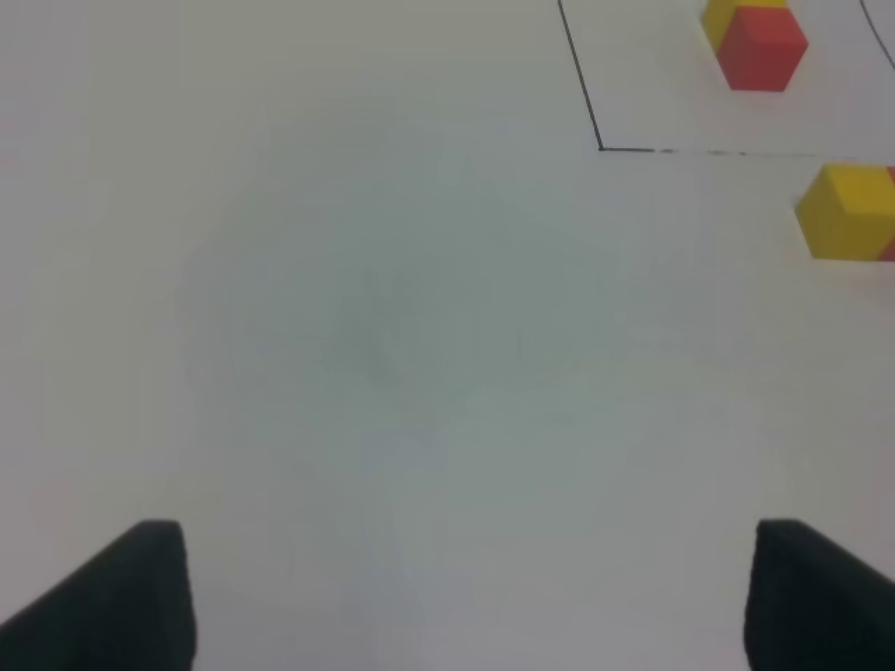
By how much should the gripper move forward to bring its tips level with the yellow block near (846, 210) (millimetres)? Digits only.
364
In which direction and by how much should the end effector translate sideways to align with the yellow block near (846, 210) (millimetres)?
right by 217
